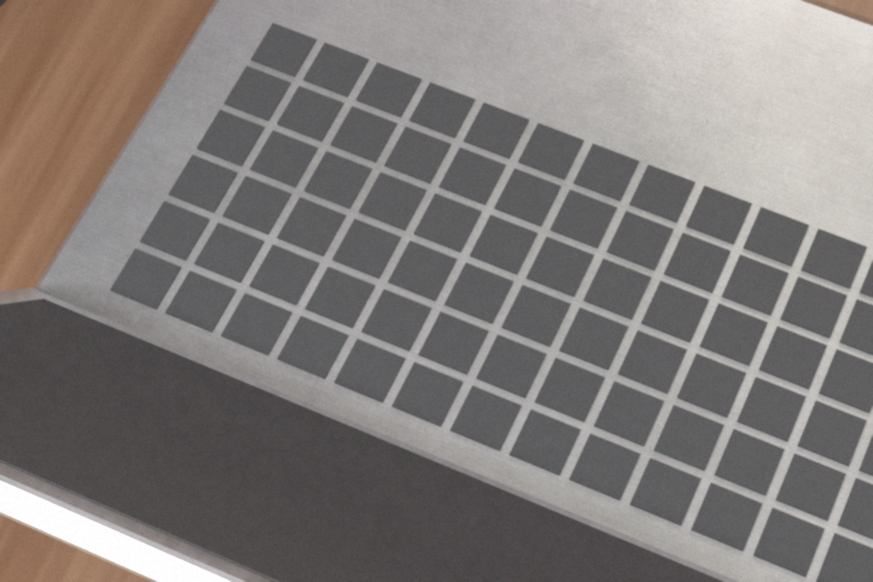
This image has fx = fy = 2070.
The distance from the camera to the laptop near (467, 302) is 632 mm.
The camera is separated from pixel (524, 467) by 607 mm.
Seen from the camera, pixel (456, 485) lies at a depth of 578 mm.
